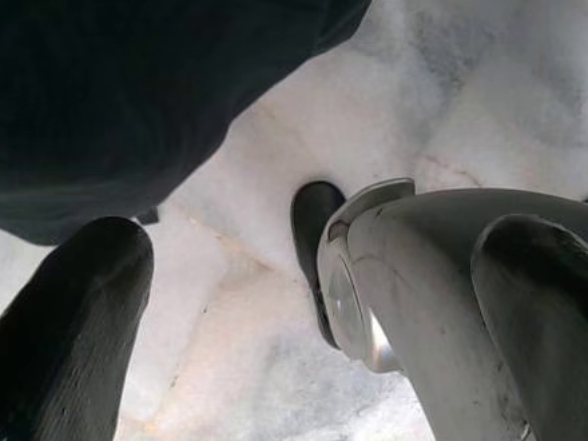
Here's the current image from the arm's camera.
**Question:** Point (304, 267) and the marble floor @ (250, 402): distance? (in inches)
**Answer:** about 6.9 inches

**Question:** Work out how far the marble floor @ (250, 402) is from the camera's viewpoint. (in inches)
**Answer:** about 24.8 inches

**Question:** Looking at this photo, what's the depth of point (189, 374)? (in inches)
**Answer:** about 24.6 inches

**Question:** Report the depth value at point (100, 246). (in inches)
**Answer:** about 3.2 inches

**Question:** Work out how far point (374, 50) is from point (338, 369). (in inches)
**Answer:** about 14.5 inches

**Question:** How far into the scene is point (353, 159), counting from the camera? (in inches)
**Answer:** about 24.0 inches

**Question:** In terms of distance to the camera, which is greater: point (304, 267) or point (366, 246)?
**Answer:** point (304, 267)

